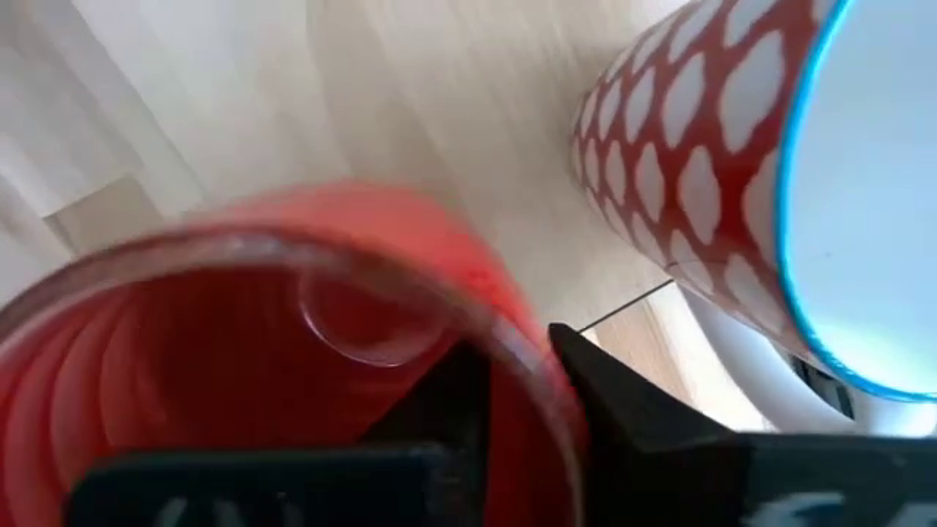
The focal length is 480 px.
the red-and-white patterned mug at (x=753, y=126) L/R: right
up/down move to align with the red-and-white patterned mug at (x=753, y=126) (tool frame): 5.0 cm up
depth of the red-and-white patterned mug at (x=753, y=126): 6.9 cm
